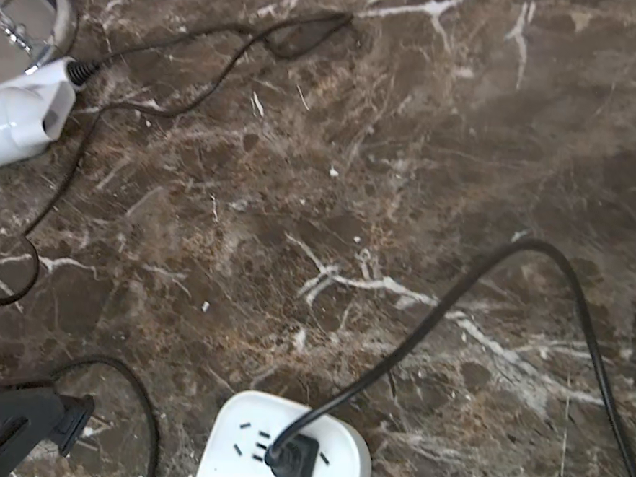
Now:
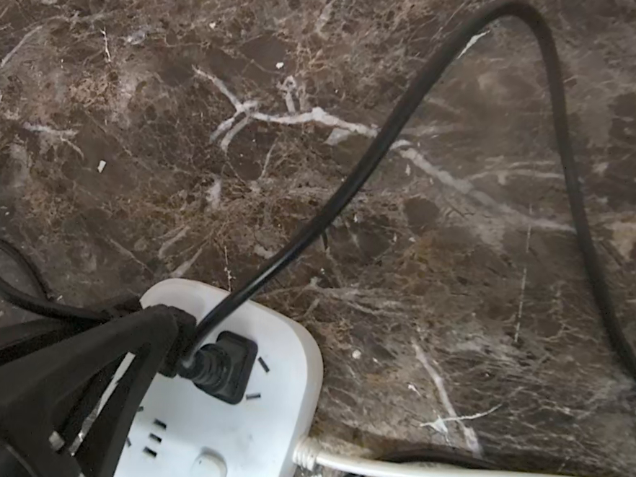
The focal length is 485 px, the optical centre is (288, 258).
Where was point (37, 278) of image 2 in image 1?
[145, 396]
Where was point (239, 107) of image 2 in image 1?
[322, 270]
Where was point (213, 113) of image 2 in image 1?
[301, 272]
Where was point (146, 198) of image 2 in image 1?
[241, 337]
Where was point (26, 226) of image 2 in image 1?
[138, 350]
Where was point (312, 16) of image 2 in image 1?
[384, 203]
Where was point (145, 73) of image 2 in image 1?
[245, 234]
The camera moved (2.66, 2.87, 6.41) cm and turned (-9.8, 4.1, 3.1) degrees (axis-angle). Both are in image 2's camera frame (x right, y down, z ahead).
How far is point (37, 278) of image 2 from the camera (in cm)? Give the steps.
Match in image 1: (145, 396)
Lens distortion: small, but non-square pixels can throw off triangulation
Depth ≈ 30.4 cm
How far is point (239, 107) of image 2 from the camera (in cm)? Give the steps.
Match in image 1: (322, 270)
Lens distortion: small, but non-square pixels can throw off triangulation
Depth ≈ 27.8 cm
